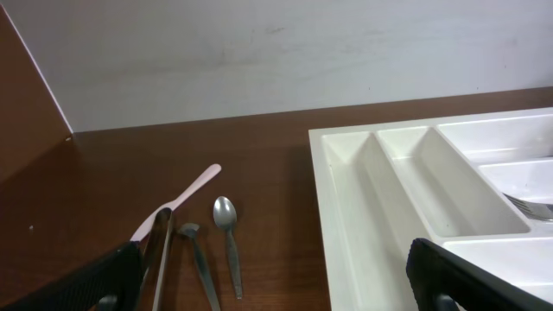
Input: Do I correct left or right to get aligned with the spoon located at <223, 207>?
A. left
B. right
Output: A
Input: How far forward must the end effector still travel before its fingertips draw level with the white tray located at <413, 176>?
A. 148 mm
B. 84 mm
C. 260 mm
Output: C
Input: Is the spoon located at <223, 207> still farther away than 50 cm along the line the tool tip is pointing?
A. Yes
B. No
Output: B
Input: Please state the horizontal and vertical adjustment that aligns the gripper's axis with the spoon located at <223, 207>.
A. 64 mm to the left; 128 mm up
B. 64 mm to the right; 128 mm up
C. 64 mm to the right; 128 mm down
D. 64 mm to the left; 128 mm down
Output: D
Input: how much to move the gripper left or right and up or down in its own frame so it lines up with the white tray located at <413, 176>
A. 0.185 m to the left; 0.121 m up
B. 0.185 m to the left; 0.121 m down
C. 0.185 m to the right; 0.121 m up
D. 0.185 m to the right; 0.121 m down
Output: D
